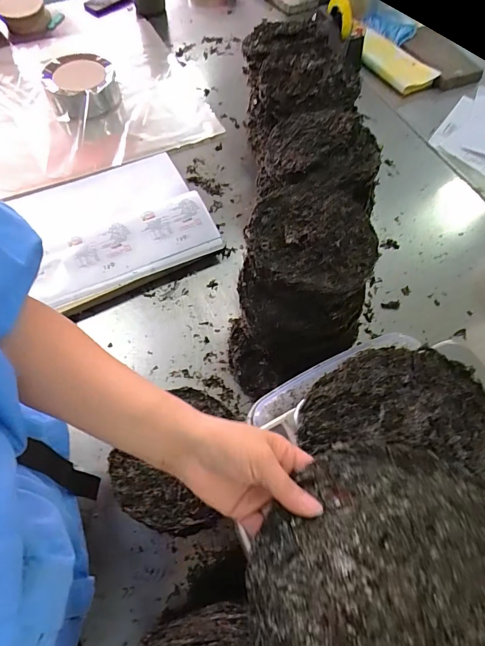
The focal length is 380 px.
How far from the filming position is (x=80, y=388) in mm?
313

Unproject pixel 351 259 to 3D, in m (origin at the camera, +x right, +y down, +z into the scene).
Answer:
(0.164, -0.096, 0.574)

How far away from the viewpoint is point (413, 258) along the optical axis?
88.1 cm

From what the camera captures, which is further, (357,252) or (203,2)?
(203,2)

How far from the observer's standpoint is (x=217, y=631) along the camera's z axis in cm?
37.1

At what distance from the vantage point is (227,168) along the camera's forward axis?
1.008 m

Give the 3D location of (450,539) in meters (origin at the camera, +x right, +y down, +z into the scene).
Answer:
(0.142, 0.148, 0.260)

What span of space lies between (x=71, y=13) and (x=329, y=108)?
106.6 cm

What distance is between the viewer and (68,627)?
1.406 feet

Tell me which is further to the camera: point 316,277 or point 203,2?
point 203,2

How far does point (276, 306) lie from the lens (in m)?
0.580

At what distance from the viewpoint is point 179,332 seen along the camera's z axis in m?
0.776

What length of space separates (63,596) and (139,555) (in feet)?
0.952

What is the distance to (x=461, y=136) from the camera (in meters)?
1.069

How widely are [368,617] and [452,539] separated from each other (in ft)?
0.253

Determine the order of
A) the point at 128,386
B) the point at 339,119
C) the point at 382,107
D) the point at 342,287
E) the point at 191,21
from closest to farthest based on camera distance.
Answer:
1. the point at 128,386
2. the point at 342,287
3. the point at 339,119
4. the point at 382,107
5. the point at 191,21

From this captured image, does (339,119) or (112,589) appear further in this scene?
(339,119)

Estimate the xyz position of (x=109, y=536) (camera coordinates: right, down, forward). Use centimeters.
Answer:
(-20.8, 33.4, 59.5)

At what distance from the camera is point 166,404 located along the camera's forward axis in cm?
30.7

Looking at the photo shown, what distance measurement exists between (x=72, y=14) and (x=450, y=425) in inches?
62.88

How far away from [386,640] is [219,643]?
0.198m

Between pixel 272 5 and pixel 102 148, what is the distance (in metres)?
0.812

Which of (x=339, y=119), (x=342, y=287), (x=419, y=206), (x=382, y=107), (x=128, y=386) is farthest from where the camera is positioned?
(x=382, y=107)
